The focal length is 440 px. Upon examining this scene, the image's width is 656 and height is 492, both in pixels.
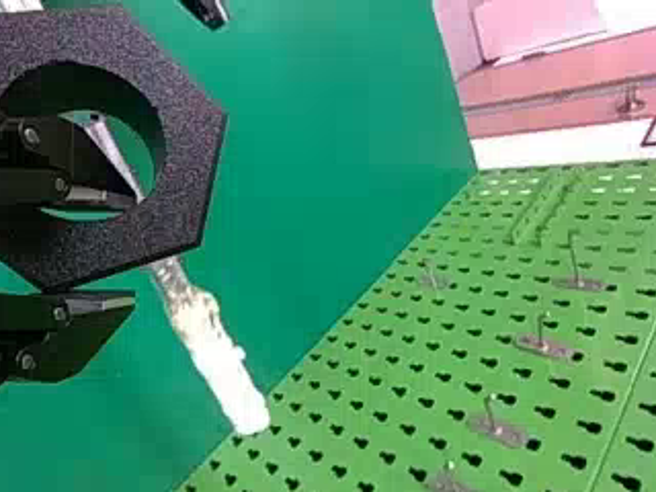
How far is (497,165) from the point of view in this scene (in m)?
1.488

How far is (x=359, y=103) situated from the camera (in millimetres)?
908

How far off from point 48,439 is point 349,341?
495 millimetres

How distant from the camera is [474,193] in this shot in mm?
1114

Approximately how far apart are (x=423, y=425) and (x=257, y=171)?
0.477m

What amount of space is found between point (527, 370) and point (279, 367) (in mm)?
415

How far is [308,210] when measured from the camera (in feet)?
2.735

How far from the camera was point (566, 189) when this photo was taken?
3.165ft

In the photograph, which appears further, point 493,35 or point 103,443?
point 493,35

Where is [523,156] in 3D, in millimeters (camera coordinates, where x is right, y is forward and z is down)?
(628, 1442, -287)

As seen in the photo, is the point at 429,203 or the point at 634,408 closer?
the point at 634,408

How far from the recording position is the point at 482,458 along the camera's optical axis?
0.541m

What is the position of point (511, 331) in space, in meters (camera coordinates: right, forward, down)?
(0.285, 0.696, 0.133)

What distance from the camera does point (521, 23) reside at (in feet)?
7.051

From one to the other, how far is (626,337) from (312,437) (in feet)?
1.530

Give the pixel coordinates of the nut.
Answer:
(185, 154)

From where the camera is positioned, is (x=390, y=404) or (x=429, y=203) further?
(x=429, y=203)

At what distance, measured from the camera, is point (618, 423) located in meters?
0.516
